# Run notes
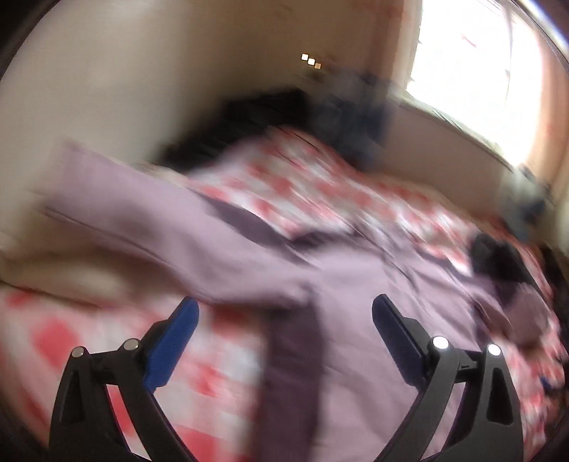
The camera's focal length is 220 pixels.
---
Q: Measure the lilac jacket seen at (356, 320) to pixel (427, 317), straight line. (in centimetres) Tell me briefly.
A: Somewhere around 17.5 cm.
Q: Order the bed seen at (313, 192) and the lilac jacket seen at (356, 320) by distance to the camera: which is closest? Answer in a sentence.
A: It's the lilac jacket.
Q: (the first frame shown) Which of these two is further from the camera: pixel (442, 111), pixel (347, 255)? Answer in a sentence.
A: That would be pixel (442, 111).
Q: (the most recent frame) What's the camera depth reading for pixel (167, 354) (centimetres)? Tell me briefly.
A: Approximately 7.0 cm.
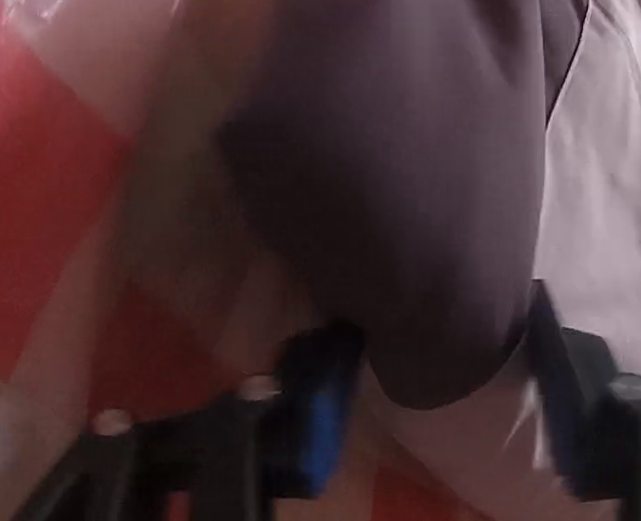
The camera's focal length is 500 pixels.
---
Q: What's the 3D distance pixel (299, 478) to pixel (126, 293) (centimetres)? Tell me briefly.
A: Looks like 5.4 cm.
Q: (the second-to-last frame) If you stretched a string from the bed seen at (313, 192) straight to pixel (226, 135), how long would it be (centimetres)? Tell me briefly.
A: About 32.2 cm apart.
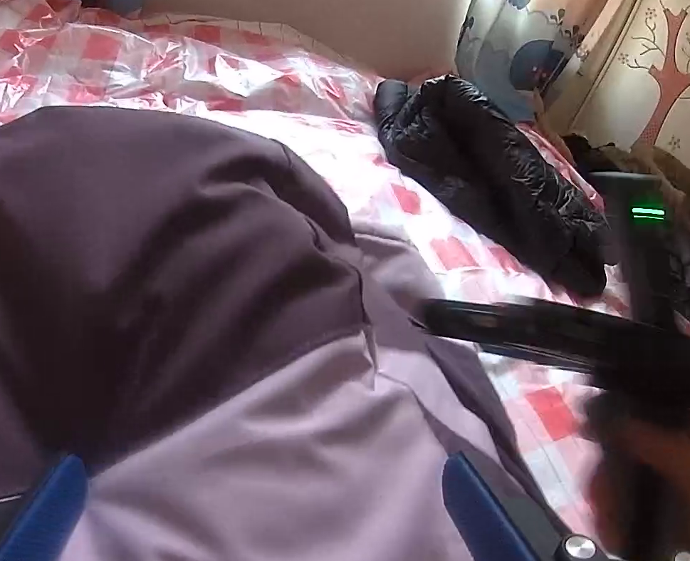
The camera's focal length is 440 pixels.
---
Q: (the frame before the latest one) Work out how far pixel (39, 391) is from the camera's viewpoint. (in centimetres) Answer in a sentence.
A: It's roughly 8.3 cm from the lens.
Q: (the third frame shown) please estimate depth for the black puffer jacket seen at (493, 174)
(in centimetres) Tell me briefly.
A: Maybe 65.4 cm.
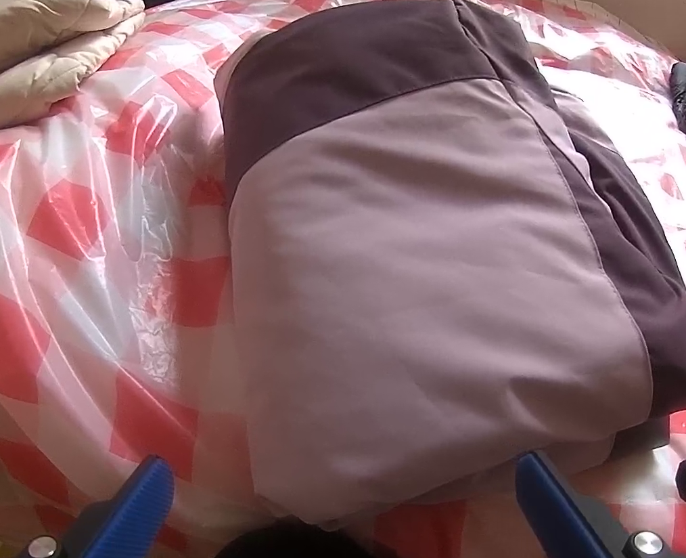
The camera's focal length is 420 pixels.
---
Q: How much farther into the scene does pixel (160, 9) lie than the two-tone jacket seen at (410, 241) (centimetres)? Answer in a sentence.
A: Pixel (160, 9) is farther by 32.8 cm.
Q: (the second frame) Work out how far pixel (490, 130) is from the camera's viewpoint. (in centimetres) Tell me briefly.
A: Roughly 10.5 cm from the viewpoint.
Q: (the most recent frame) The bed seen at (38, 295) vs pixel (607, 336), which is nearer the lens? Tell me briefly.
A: pixel (607, 336)
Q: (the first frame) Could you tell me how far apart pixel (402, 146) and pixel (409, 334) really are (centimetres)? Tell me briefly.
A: Around 108.6 cm, point to point.
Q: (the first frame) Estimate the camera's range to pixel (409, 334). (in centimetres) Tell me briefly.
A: Somewhere near 7.2 cm.
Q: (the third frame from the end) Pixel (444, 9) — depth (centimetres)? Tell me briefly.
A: About 10.7 cm from the camera.
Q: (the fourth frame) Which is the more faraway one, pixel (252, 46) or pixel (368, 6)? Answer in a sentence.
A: Pixel (252, 46) is further.
